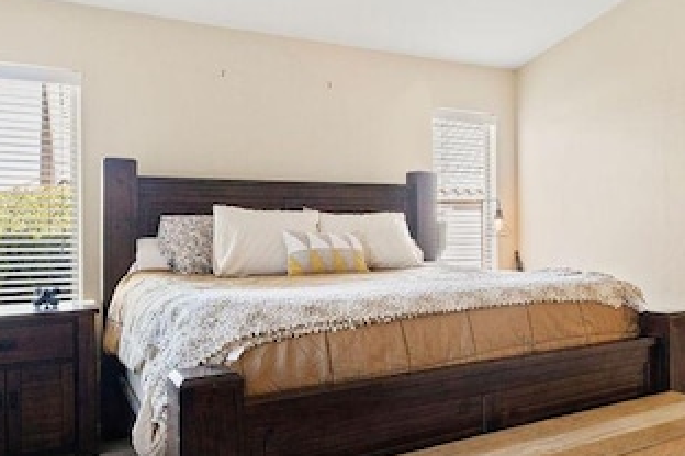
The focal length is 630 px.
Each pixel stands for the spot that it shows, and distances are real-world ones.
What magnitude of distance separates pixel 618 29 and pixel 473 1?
1100mm

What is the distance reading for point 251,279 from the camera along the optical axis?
11.9 ft

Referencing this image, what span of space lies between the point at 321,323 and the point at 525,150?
3787mm

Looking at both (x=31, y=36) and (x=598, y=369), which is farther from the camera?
(x=31, y=36)

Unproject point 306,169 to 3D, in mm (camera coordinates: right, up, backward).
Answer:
(-220, 419, -4692)

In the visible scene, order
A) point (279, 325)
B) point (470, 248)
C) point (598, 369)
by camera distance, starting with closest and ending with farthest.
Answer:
1. point (279, 325)
2. point (598, 369)
3. point (470, 248)

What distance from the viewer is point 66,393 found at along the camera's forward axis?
3594 millimetres

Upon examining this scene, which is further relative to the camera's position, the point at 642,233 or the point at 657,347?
the point at 642,233

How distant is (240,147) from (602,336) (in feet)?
9.40

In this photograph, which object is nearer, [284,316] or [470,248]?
[284,316]

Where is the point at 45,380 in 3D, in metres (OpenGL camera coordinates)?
(-1.44, -0.77, -3.56)

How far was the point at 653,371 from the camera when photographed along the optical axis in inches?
98.8

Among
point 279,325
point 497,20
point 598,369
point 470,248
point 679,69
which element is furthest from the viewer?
point 470,248

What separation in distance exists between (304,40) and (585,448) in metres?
3.61

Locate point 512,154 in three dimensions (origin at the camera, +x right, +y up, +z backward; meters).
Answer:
(1.53, 0.66, -5.41)

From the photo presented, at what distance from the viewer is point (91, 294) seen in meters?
4.19

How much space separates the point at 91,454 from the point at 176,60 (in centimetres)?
239

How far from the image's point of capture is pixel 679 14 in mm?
3753

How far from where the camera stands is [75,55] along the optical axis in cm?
414

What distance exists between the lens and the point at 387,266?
160 inches

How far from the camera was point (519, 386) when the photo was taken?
2.24m

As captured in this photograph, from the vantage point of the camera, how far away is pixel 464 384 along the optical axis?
2.15m

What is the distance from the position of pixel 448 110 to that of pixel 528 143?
76 centimetres
